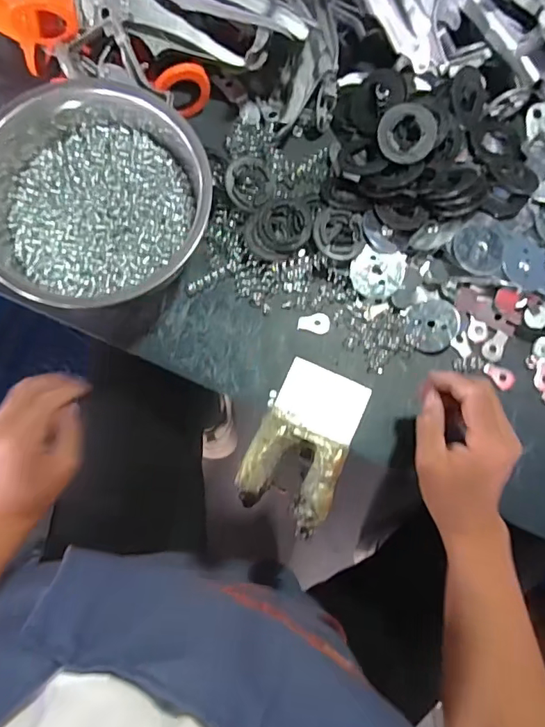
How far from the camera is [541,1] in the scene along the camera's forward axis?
1.500ft

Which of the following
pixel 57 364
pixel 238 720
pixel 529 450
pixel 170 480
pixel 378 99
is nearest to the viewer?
pixel 238 720

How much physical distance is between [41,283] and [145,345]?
3.69 inches

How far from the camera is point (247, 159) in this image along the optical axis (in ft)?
1.53

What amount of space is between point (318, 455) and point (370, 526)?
2.046ft

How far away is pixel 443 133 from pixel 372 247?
11.4 centimetres

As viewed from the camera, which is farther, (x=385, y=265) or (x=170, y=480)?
(x=170, y=480)

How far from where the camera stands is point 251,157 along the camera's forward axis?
472 mm

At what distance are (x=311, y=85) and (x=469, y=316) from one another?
24.9 centimetres

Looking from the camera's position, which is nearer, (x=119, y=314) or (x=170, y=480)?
(x=119, y=314)

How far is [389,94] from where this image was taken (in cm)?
46.9

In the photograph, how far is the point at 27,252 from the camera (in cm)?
42.7

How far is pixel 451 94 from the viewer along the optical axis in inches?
18.38

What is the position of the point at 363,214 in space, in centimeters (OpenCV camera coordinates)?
(8.0, -12.7, 45.5)

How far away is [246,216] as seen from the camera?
1.536 ft

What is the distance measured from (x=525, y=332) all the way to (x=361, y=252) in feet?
0.55

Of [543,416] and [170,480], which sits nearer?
[543,416]

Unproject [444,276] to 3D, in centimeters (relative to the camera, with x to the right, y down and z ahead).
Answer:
(15.4, -7.4, 45.3)

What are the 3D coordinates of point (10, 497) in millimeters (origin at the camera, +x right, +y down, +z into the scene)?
(-210, 109, 384)

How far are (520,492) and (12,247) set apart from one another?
48.3cm

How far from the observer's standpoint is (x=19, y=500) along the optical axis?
38.7 cm

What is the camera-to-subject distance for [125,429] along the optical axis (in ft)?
1.70

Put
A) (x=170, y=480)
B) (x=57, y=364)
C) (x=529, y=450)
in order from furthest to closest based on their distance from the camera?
(x=57, y=364)
(x=170, y=480)
(x=529, y=450)
